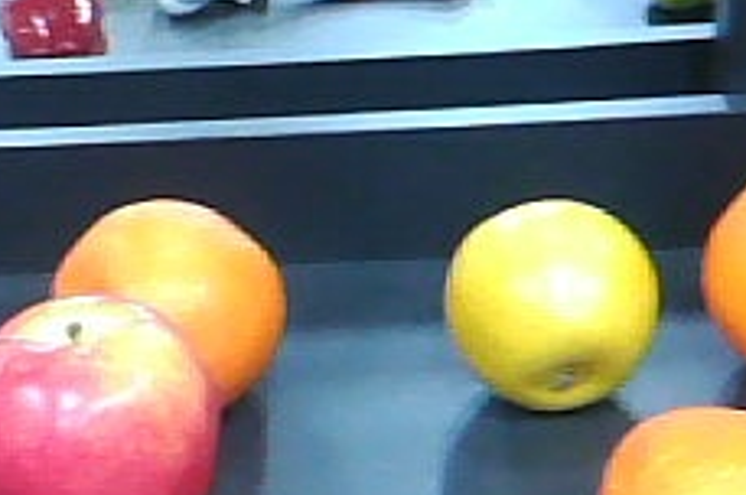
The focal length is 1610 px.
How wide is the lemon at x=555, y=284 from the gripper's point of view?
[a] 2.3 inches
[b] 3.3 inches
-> b
